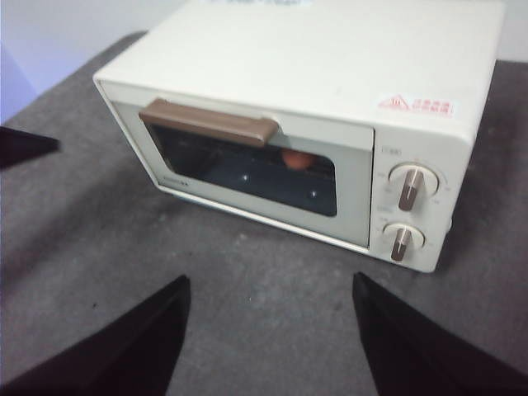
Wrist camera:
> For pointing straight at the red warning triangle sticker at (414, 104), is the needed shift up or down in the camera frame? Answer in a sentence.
In the camera picture, the jaws need to travel toward the red warning triangle sticker at (414, 104) by going up.
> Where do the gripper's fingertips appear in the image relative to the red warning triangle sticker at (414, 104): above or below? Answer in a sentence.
The gripper's fingertips appear below the red warning triangle sticker at (414, 104) in the image.
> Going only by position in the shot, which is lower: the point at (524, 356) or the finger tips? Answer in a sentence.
In the shot, the point at (524, 356) appears lower than the finger tips.
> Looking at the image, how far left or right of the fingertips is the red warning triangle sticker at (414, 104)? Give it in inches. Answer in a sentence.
For the fingers to line up with the red warning triangle sticker at (414, 104), the hand should shift 4.1 in to the right.
